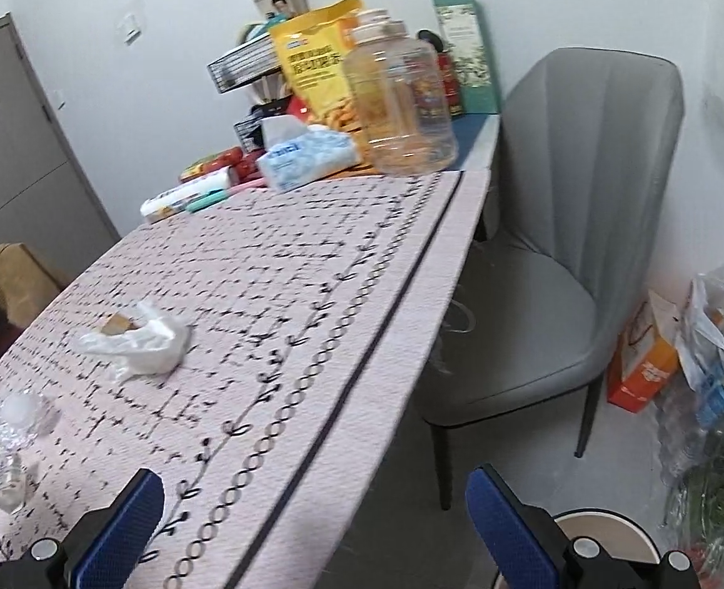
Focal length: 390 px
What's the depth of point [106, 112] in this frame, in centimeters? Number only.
123.5
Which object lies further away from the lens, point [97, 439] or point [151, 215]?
point [151, 215]
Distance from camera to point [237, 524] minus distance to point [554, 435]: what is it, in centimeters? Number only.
-71.9
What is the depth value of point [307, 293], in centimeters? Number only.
30.9
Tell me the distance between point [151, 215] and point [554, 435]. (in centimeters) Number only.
107.2
